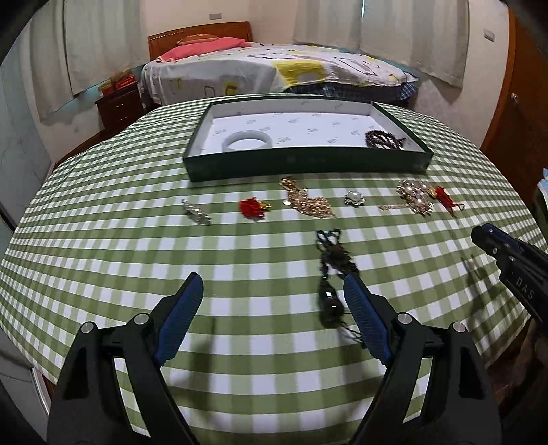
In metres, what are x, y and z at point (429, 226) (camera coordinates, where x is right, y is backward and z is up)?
(0.170, -0.186, -0.006)

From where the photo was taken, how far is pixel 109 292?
0.460 ft

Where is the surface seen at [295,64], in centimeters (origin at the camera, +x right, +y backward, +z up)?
(6.7, -53.3, 49.7)

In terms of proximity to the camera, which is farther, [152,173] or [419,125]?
[419,125]

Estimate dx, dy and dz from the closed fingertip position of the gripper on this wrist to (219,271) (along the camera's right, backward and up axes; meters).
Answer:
(-0.043, -0.030, -0.005)

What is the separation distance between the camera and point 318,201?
0.677 feet

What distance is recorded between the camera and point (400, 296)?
140mm

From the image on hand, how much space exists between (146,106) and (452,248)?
253.9 centimetres

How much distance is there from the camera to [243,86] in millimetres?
618

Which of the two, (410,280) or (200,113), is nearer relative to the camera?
(410,280)

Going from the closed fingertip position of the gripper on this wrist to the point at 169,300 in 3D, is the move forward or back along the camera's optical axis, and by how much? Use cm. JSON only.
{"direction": "back", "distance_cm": 4.8}

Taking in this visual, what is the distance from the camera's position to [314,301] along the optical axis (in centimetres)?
14.4

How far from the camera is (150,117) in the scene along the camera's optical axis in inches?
18.22

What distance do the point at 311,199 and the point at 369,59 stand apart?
5.315 feet

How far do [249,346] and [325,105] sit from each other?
1.354ft

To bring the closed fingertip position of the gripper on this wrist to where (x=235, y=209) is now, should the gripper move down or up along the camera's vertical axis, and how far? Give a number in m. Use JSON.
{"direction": "up", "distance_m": 0.046}

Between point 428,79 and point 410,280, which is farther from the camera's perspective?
point 428,79

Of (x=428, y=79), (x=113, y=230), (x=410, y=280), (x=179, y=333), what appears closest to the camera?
(x=179, y=333)

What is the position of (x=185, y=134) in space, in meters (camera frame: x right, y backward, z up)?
(-0.158, -0.328, 0.154)

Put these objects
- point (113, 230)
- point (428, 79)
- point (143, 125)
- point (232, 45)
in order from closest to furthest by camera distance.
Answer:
point (113, 230)
point (143, 125)
point (428, 79)
point (232, 45)

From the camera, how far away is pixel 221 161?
0.709ft

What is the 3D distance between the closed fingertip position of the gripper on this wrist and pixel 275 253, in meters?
0.042

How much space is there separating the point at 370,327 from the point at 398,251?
0.118 m

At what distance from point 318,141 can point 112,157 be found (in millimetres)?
372

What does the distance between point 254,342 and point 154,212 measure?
168 millimetres

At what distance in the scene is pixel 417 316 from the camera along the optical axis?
0.416ft

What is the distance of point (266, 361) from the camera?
0.379 ft
